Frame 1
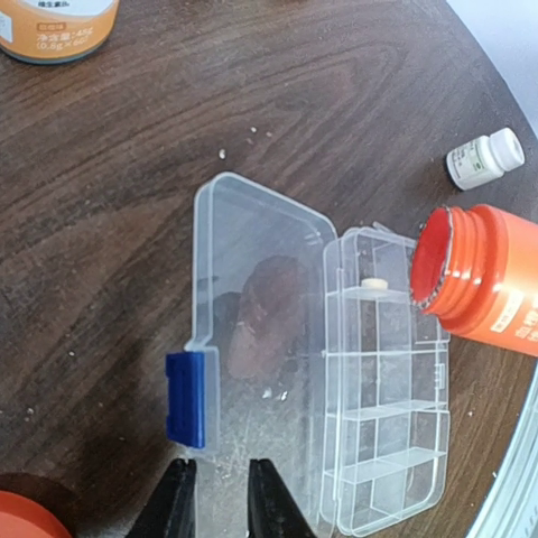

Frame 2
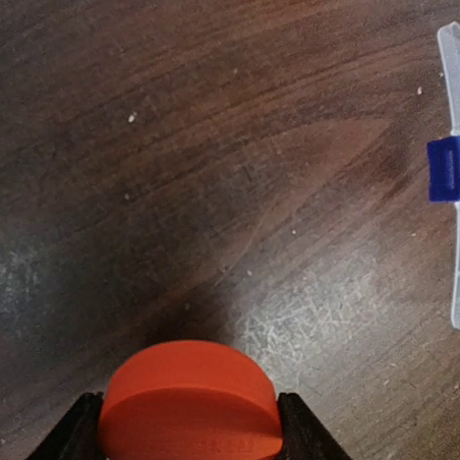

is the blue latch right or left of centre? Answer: right
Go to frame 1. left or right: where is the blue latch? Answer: left
